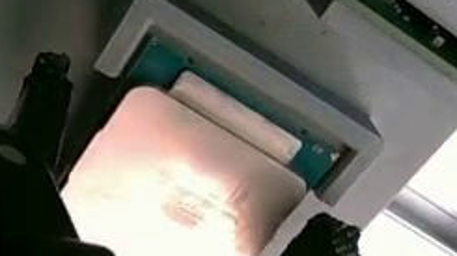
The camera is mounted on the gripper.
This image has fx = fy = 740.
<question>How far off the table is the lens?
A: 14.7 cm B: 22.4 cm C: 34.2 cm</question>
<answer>A</answer>
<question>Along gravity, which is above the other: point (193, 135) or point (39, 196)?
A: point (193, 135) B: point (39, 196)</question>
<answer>B</answer>
